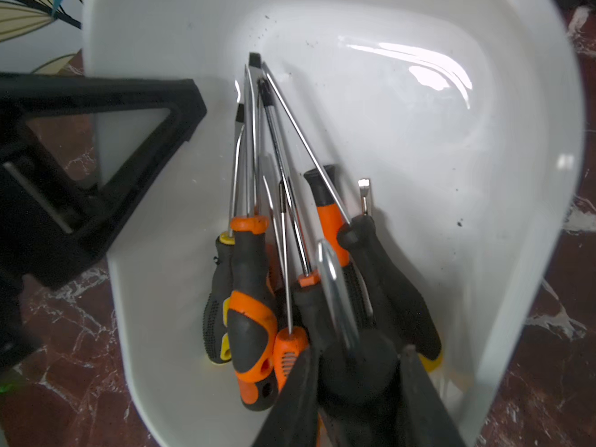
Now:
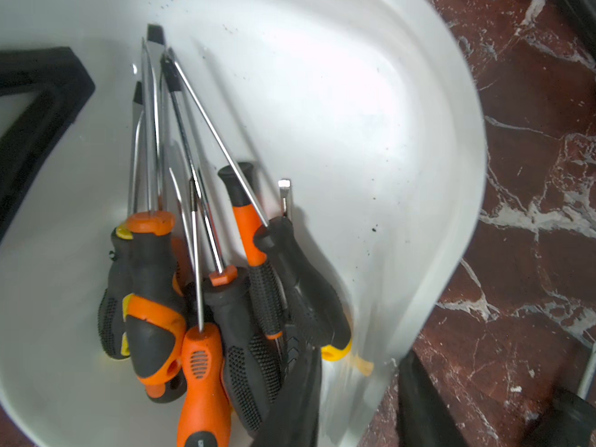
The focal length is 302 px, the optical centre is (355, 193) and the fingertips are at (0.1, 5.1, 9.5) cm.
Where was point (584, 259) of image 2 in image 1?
out of view
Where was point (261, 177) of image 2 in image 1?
[342, 180]
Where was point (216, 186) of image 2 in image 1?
[303, 191]
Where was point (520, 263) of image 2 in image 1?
out of view
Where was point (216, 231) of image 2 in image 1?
[303, 235]
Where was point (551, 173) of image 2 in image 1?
out of view
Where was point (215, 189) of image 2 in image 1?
[302, 195]
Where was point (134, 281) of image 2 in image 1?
[234, 276]
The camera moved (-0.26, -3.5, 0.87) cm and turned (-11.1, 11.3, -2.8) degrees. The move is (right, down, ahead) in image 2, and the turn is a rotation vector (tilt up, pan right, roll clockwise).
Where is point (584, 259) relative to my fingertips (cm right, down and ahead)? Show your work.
Match in image 1: out of view, so can't triangulate
Depth by eye ~ 22.3 cm
Right of the camera ~ 16.9 cm
Down from the camera ~ 4.6 cm
Offset = (right, down, depth) - fingertips = (16.9, 4.6, 22.3) - (0.1, 5.1, 9.5) = (16.8, -0.5, 12.8) cm
Between the fingers? no
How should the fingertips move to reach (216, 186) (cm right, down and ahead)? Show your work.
Match in image 1: (303, 191)
Lens distortion: small
With the camera's turn undone = (303, 191) rotated by (11.1, -11.3, 2.8) degrees = (238, 125)
Disparity in y = 125 - 186 = -61 px
Pixels from centre = 125 - 193 = -68 px
Depth = (focal length * move down - pixels from centre * move ahead) / disparity = (302 * (-3.5) - (-68) * 0.87) / (-61) = (-1057 - (-59.16)) / (-61) = -997.84 / (-61) = 16.4 cm
Right of the camera = (x - centre x) * depth / focal length = (216 - 355) * 16.4 / 302 = -7.5 cm
Down from the camera = (y - centre y) * depth / focal length = (186 - 193) * 16.4 / 302 = -0.4 cm
Offset = (right, down, depth) - fingertips = (-7.5, -0.4, 16.4) - (0.1, 5.1, 9.5) = (-7.6, -5.5, 6.9) cm
Between the fingers? no
